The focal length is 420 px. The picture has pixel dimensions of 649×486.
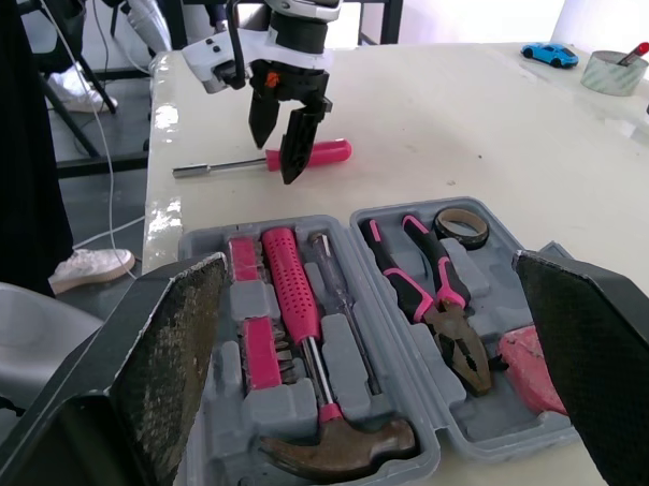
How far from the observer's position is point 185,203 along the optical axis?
1.218 feet

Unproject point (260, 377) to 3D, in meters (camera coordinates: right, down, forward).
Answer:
(-0.034, 0.072, 0.227)

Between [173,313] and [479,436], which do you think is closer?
[173,313]

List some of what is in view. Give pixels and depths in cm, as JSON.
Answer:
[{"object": "pink-handled driver", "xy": [290, 282], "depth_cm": 27.7}]

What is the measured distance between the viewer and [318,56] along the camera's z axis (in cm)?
34.2

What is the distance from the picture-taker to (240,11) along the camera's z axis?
0.34 metres

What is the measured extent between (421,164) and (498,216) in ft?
0.32

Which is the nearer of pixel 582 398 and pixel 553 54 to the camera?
pixel 582 398

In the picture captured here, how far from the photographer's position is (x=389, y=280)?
284 mm

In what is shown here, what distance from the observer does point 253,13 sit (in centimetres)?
33.4

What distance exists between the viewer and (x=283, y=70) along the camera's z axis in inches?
13.25

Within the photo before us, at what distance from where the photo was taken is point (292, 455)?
7.81 inches

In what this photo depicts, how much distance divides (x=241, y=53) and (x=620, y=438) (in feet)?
1.08

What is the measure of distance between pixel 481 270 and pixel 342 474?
17.5 centimetres

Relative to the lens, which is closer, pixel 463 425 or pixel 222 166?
pixel 463 425

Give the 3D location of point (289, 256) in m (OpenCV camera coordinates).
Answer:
(-0.024, 0.010, 0.297)

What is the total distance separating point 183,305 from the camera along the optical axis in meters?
0.07

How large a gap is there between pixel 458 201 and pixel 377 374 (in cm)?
17.7
